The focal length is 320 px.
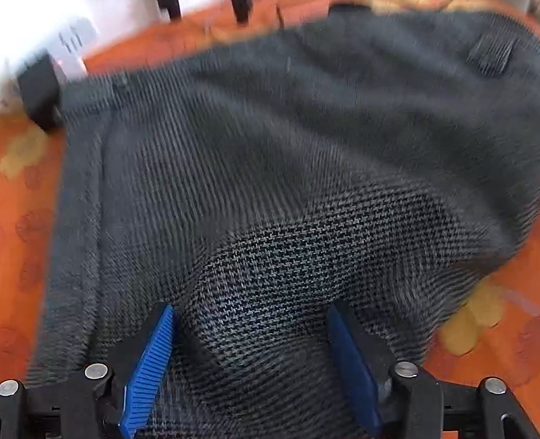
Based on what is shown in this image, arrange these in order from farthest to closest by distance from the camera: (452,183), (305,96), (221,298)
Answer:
(305,96) → (452,183) → (221,298)

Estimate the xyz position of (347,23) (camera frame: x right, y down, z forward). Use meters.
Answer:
(0.062, -0.152, 0.209)

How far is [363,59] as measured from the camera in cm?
20.1

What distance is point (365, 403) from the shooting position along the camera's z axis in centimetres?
7.1

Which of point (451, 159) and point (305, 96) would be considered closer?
point (451, 159)

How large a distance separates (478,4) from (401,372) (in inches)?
22.68

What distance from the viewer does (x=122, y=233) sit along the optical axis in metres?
0.145

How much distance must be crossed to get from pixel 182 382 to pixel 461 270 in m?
0.124

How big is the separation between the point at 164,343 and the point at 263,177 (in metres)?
0.085

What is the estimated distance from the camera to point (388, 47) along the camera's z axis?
201 millimetres

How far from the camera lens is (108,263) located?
0.138 metres

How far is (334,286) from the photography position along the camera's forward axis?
11.8 cm

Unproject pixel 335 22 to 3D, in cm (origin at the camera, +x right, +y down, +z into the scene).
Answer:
(5.3, -15.5, 21.2)

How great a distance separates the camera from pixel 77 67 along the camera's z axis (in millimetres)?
253

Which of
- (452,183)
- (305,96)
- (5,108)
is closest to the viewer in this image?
(452,183)

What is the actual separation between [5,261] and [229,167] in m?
0.174

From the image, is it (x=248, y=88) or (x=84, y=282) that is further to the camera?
(x=248, y=88)

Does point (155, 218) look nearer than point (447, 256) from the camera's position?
No

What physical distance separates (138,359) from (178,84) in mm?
178

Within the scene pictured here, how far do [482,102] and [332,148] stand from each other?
0.114 m

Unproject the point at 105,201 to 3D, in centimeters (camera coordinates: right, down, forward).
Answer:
(-8.8, -1.0, 15.5)

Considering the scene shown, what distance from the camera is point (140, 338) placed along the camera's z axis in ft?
0.288

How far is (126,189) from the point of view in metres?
0.158
